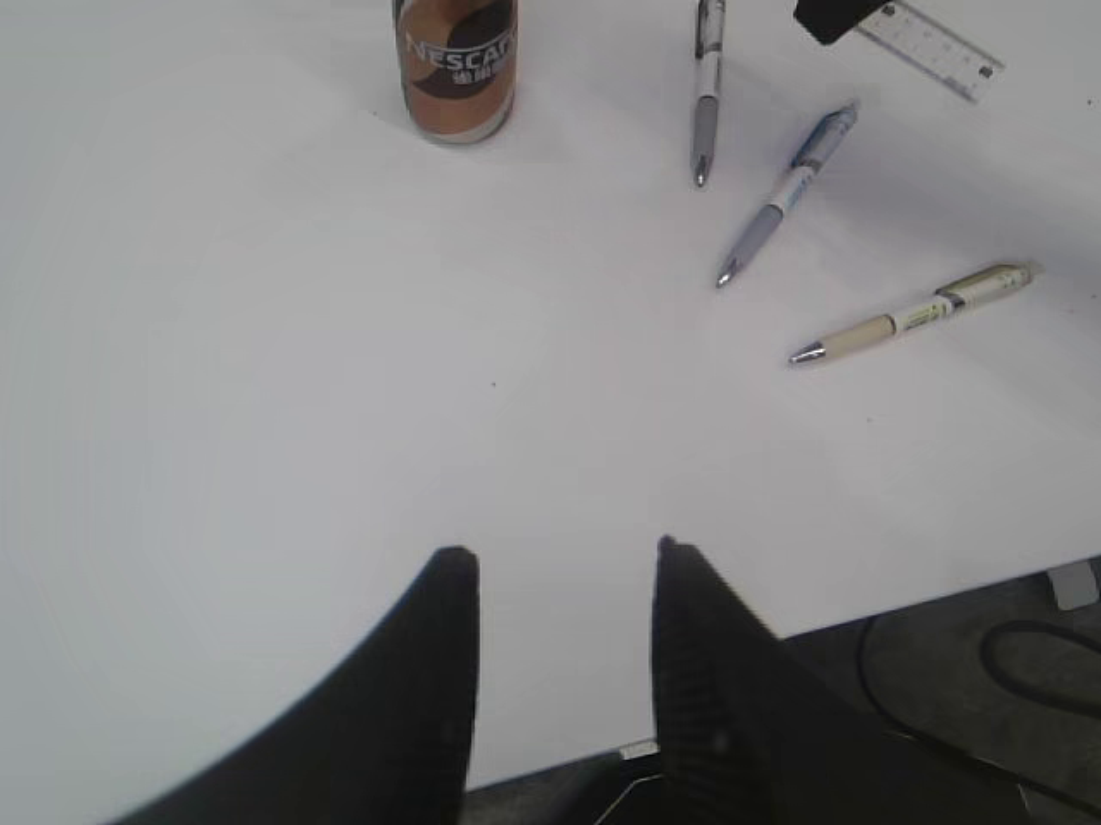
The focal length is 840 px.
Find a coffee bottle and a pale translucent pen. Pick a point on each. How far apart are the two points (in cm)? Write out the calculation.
Coffee bottle: pixel (456, 43), depth ≈ 38.3 cm
Pale translucent pen: pixel (1000, 279), depth ≈ 43.1 cm
Offset in the image plane ≈ 28.7 cm
Depth offset = 43.1 - 38.3 = 4.8 cm
Straight-line distance = √(offset in the image plane² + depth offset²) = √(28.7² + 4.8²) = 29.1 cm
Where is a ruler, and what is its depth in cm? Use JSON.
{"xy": [907, 33], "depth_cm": 50.4}
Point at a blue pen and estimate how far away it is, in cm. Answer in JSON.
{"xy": [828, 136], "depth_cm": 46.1}
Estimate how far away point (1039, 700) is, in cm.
106.5
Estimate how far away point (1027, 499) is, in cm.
39.6
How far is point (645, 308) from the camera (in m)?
0.420
